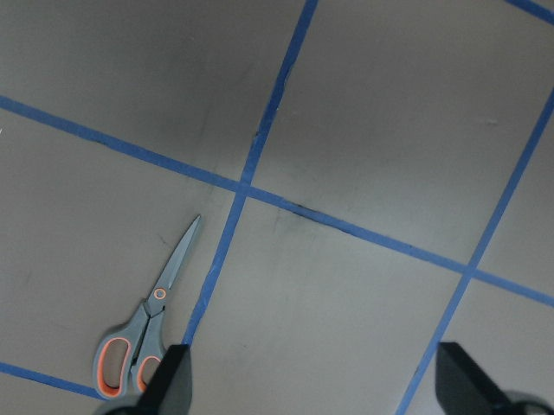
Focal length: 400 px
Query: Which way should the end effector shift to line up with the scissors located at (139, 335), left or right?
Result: left
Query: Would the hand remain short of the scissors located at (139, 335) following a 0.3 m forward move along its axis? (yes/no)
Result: no
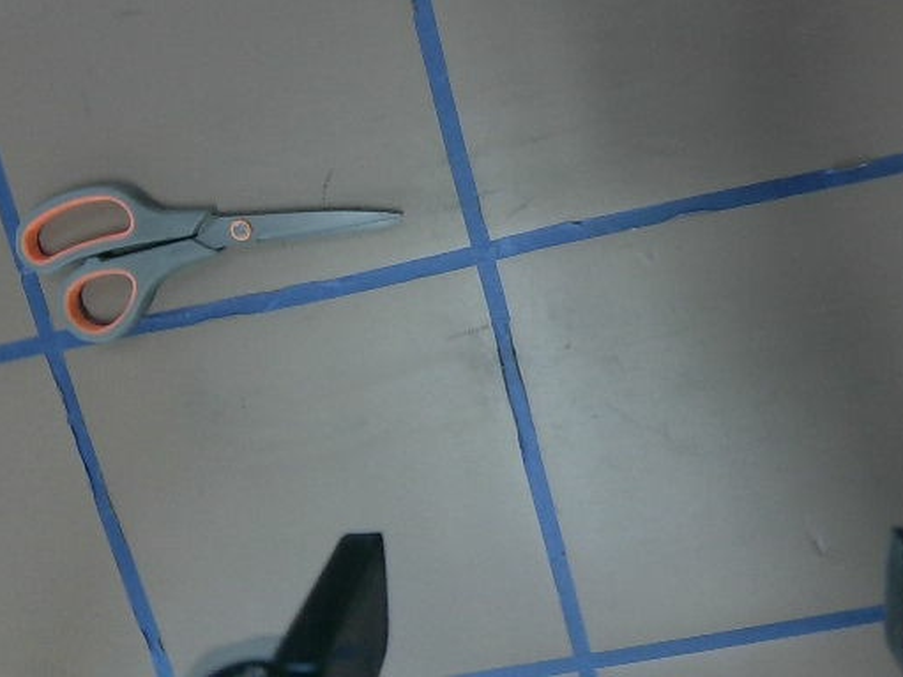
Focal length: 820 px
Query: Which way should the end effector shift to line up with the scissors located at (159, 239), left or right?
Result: left
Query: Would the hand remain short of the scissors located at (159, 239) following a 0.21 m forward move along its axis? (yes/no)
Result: yes
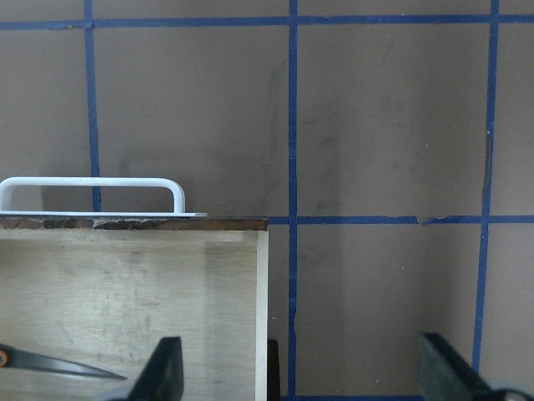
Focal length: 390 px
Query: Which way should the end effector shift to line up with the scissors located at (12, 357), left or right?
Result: left
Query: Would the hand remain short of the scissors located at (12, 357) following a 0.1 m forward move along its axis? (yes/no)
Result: yes
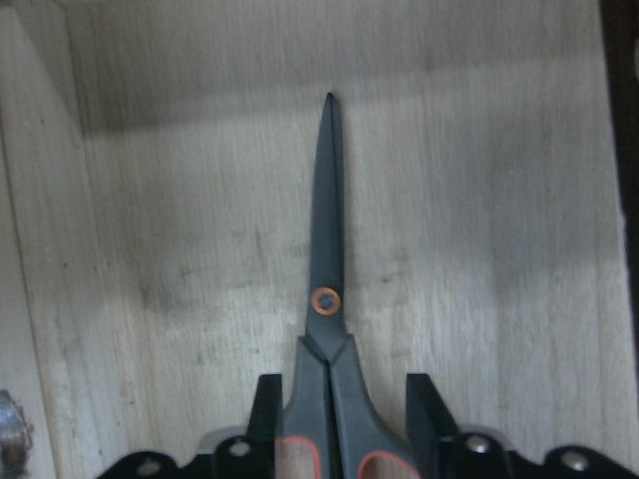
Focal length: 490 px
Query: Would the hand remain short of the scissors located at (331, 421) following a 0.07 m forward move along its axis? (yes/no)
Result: no
